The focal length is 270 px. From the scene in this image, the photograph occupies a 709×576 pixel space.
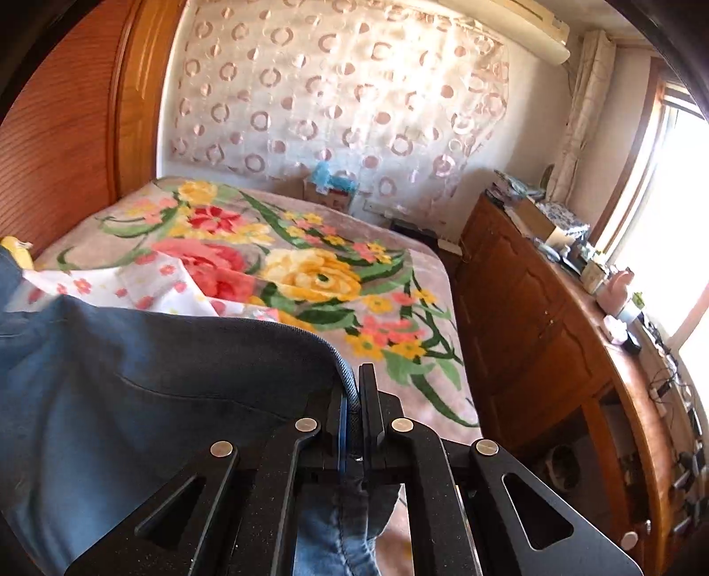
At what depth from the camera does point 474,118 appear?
1.296 meters

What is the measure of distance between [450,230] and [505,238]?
51.7cm

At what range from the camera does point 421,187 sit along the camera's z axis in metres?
1.607

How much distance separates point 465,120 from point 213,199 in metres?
1.469

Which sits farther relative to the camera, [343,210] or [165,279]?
[343,210]

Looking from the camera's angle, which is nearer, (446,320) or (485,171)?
(446,320)

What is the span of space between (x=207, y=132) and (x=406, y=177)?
1.355m

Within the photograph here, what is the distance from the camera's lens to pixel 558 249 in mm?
1077

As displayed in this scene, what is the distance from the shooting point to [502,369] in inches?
43.92

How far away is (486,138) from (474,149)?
0.384 feet

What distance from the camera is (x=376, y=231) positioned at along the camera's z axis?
3.574 ft

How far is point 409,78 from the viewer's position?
119.5cm

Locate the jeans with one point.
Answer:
[133, 377]

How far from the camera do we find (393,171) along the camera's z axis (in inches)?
61.94

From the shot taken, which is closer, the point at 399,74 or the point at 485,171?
the point at 399,74

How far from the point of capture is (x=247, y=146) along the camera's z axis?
1.484m

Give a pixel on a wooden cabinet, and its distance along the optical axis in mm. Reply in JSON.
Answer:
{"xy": [532, 319], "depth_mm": 1011}

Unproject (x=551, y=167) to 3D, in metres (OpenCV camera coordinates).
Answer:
(1.329, -0.915, 1.321)

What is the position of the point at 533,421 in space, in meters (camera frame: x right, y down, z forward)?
(0.707, 0.447, 0.840)
